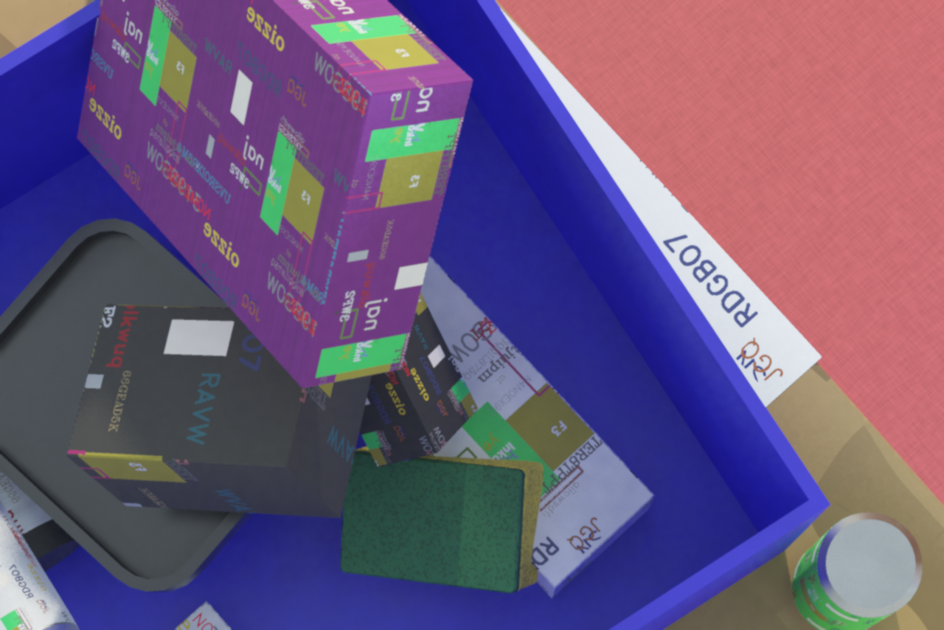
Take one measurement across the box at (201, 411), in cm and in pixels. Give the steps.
True span: about 13.8 cm
Opposite edges: (85, 386), (355, 446)
Span in pixels = sqrt((355 - 85)^2 + (446 - 386)^2) = 277 px
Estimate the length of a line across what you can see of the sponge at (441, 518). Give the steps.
True span: about 6.7 cm
Opposite edges: (436, 583), (447, 456)
Span in pixels = sqrt((447 - 436)^2 + (583 - 456)^2) = 127 px
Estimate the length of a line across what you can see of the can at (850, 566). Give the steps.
True span: about 5.1 cm
Opposite edges: (826, 533), (886, 616)
Span in pixels = sqrt((886 - 826)^2 + (616 - 533)^2) = 102 px
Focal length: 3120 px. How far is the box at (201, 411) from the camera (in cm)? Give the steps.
Depth = focal length * true span / span in pixels = 3120 * 13.8 / 277 = 155.4 cm
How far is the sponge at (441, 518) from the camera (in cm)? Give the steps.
Depth = focal length * true span / span in pixels = 3120 * 6.7 / 127 = 164.6 cm
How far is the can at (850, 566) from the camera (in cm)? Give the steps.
Depth = focal length * true span / span in pixels = 3120 * 5.1 / 102 = 156.0 cm
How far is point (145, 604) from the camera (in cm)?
168.9
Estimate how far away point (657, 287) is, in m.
1.53
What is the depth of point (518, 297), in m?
1.72
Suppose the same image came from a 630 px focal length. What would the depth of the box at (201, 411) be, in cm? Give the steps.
Depth = focal length * true span / span in pixels = 630 * 13.8 / 277 = 31.4 cm
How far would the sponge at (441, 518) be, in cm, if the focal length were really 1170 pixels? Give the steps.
Depth = focal length * true span / span in pixels = 1170 * 6.7 / 127 = 61.7 cm
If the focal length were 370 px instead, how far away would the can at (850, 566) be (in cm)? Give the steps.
Depth = focal length * true span / span in pixels = 370 * 5.1 / 102 = 18.5 cm
